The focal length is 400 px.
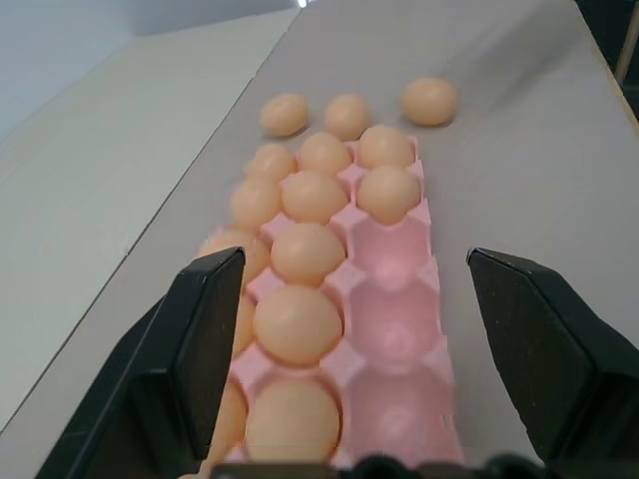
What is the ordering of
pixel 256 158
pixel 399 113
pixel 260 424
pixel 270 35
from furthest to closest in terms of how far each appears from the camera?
1. pixel 270 35
2. pixel 399 113
3. pixel 256 158
4. pixel 260 424

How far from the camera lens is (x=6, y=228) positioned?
0.400 metres

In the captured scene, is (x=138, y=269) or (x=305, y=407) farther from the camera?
(x=138, y=269)

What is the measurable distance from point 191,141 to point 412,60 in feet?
0.848

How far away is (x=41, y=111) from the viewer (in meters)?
0.641

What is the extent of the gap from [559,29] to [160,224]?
1.445 ft

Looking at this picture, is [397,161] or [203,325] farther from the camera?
[397,161]

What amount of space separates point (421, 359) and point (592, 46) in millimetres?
368

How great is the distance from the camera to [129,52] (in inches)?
29.85

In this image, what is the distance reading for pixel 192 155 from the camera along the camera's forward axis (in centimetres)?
40.3

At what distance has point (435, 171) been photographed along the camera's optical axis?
0.974 ft

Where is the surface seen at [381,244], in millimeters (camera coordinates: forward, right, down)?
(236, 38, 2)

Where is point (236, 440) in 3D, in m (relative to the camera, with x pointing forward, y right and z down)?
(0.165, -0.035, 0.085)

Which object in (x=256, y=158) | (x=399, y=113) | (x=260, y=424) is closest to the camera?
(x=260, y=424)

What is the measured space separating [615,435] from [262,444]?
0.404 feet

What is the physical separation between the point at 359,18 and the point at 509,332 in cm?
59.8

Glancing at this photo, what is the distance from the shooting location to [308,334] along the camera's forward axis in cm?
18.3

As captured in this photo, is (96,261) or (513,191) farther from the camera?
(96,261)

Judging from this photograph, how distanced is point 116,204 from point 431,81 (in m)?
0.309

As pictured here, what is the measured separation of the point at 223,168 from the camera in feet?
1.216

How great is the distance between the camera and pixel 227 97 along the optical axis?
1.584ft

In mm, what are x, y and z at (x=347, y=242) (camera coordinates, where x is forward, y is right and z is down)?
(228, 17, 1)

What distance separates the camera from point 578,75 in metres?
0.336
